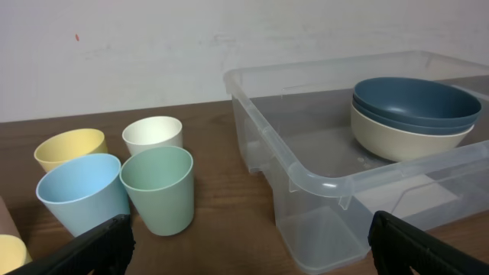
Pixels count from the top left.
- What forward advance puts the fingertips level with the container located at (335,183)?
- Approx. 6.3 centimetres
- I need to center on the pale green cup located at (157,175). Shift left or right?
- Left
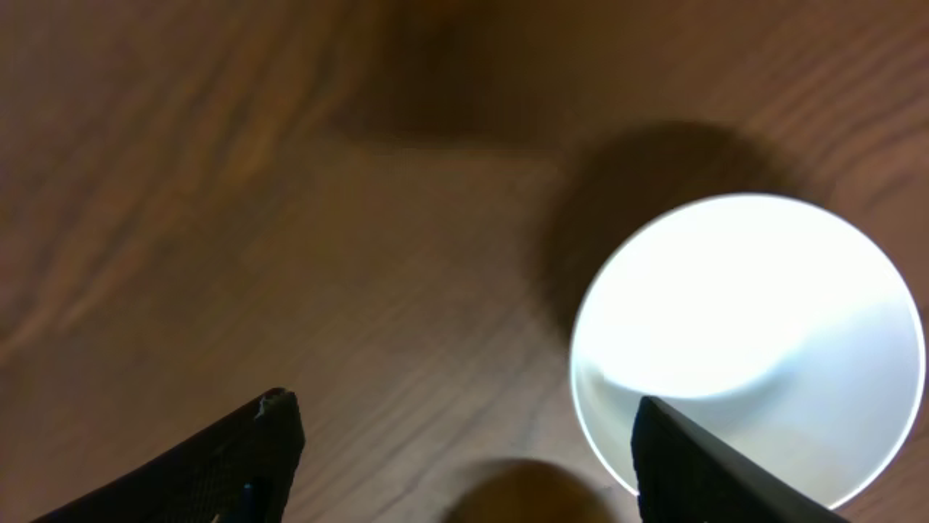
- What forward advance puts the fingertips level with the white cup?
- Approx. 10.7 centimetres
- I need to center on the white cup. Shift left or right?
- Right
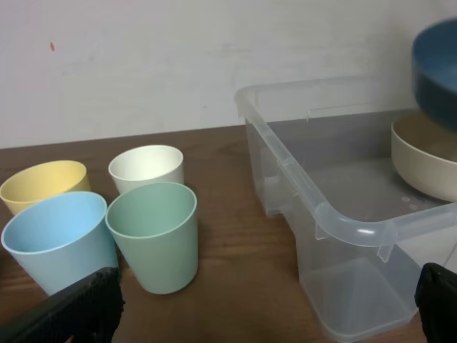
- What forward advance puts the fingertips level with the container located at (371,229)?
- Approx. 6.3 centimetres
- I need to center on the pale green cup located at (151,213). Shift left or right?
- Left
